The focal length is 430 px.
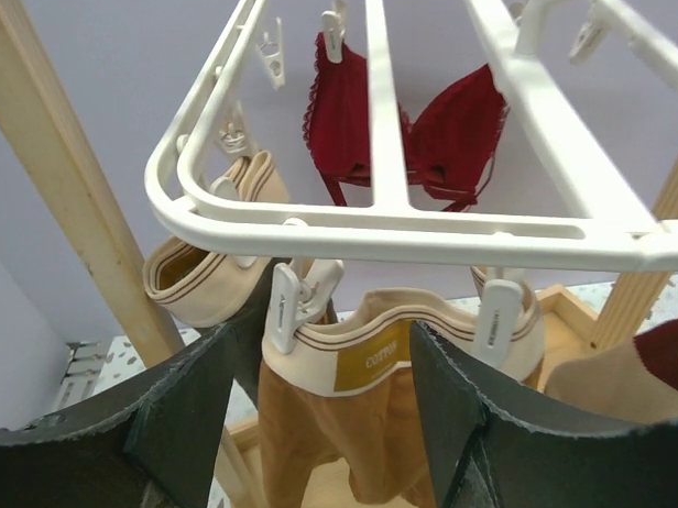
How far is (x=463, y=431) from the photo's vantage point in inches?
3.32

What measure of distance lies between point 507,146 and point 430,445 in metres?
0.535

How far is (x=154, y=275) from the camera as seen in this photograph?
0.213m

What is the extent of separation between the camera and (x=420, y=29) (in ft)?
1.549

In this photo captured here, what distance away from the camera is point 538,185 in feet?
2.010

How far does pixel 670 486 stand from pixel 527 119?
219 mm

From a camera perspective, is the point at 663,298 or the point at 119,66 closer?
the point at 119,66

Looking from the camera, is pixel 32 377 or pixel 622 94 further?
pixel 32 377

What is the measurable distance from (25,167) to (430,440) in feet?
0.557

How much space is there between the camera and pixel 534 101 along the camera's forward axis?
227 mm

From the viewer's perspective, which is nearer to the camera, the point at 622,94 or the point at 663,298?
the point at 622,94

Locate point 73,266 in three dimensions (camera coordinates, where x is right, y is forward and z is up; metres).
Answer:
(-0.395, 0.641, -0.019)

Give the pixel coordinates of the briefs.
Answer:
[331,453]

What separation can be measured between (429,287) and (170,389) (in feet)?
2.215

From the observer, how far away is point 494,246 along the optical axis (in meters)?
0.147

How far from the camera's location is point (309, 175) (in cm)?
57.7

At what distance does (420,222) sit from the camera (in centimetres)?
15.1

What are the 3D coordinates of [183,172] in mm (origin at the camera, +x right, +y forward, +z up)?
(-59, 165, 31)
